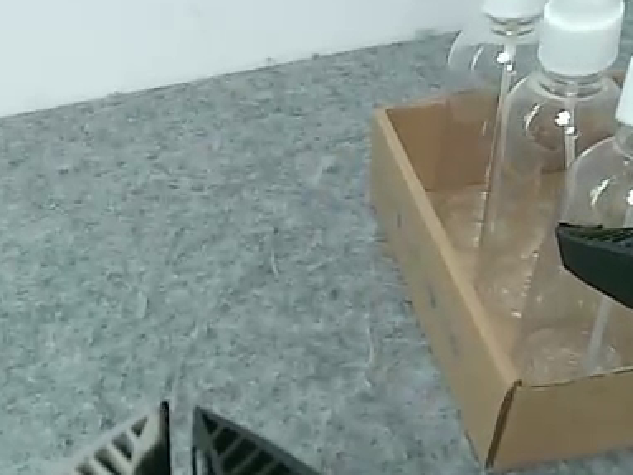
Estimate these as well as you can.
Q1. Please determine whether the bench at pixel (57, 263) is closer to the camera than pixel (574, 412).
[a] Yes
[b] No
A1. b

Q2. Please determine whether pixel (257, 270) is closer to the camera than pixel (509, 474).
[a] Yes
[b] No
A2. b

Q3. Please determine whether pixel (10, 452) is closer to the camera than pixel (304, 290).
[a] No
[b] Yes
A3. b

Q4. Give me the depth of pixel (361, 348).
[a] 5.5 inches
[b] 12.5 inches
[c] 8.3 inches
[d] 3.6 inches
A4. b

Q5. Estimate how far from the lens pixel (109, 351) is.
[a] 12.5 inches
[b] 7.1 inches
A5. a

